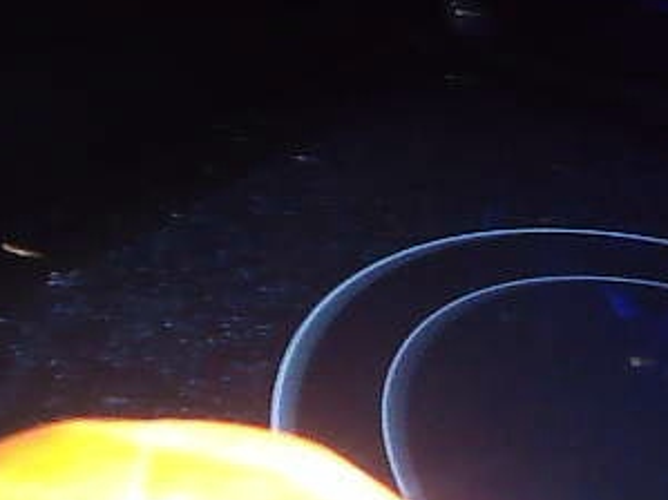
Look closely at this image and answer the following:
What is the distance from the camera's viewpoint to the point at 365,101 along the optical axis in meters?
0.331

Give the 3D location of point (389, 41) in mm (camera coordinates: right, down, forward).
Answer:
(21, -78, 379)

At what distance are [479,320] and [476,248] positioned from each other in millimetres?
31

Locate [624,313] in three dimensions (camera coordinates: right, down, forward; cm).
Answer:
(6.7, 1.4, 24.4)

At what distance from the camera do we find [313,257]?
0.808 ft

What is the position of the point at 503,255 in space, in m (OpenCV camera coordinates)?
(0.042, 0.001, 0.259)

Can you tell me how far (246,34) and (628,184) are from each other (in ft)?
0.409

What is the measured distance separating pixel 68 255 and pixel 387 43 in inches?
7.29

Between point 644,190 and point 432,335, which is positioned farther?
point 644,190

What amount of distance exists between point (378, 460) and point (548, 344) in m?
0.056

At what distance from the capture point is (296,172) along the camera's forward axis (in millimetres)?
281

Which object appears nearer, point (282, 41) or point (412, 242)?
point (412, 242)

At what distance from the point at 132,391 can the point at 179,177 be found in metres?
0.086

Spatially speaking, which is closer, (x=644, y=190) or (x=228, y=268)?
(x=228, y=268)

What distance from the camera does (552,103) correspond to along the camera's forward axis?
1.151 feet

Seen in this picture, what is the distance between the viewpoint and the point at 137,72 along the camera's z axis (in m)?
0.277

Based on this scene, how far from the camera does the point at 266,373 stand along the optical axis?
0.689ft

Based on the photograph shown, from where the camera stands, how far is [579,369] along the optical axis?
224 mm

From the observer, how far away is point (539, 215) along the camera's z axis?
0.920 feet

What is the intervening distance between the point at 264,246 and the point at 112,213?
1.56 inches

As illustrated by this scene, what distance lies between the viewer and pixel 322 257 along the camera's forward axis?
247 millimetres
